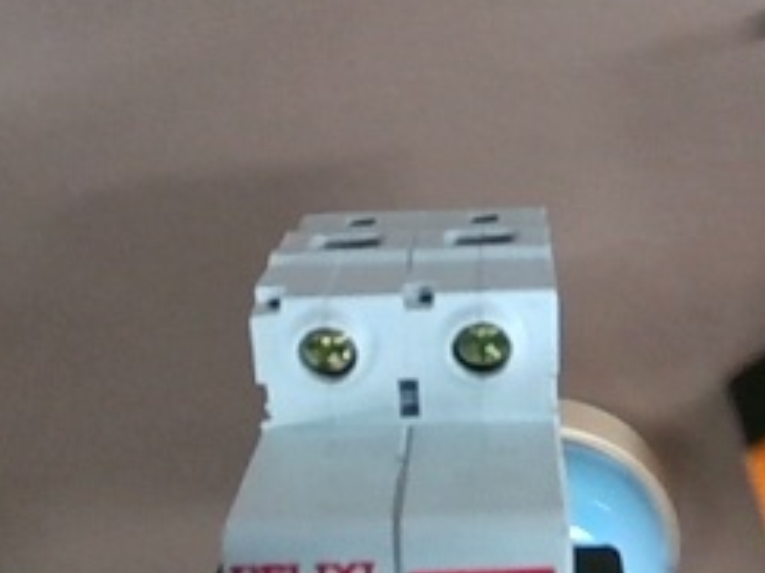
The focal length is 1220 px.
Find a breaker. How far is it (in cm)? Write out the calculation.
Pixel: (401, 530)
Edges: (225, 547), (568, 526)
Span in the image = √((568 − 225)² + (547 − 526)²) = 344 px
True span ≈ 3.6 cm
Distance from the camera = focal length × true span / span in the image = 1220 × 3.6 / 344 = 12.8 cm
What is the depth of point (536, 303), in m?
0.146
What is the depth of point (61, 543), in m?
0.300
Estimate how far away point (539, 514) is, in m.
0.130
